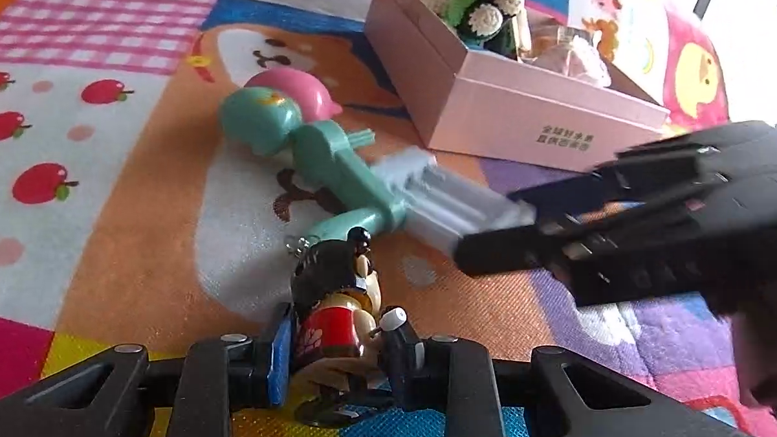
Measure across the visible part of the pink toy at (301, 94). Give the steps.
Real size: about 4.6 cm
Opposite edges: (263, 70), (335, 115)
Size in pixels = sqrt((335 - 263)^2 + (115 - 70)^2) = 85 px
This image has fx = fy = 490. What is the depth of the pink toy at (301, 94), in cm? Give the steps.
Distance = focal length * real size / size in pixels = 490 * 4.6 / 85 = 26.5 cm
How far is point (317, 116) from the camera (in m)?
0.24
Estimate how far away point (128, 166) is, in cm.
21.8
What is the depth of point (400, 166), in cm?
23.1
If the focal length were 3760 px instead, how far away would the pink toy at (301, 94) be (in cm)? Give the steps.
Distance = focal length * real size / size in pixels = 3760 * 4.6 / 85 = 203.5 cm
